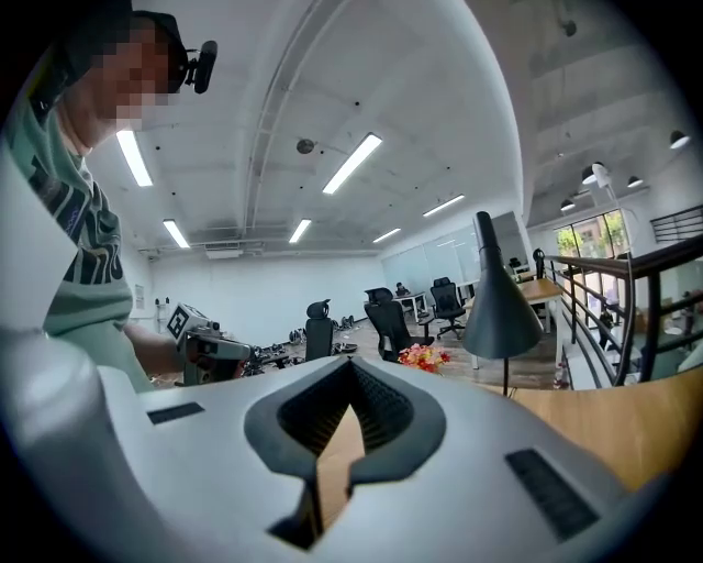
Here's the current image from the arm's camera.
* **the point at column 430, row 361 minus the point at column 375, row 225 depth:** -6.22 m
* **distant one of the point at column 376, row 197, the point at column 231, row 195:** the point at column 376, row 197
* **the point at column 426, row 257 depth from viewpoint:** 5.21 m
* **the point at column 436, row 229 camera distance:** 4.95 m
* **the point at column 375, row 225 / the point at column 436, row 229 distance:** 2.54 m
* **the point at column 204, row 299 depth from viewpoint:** 3.64 m
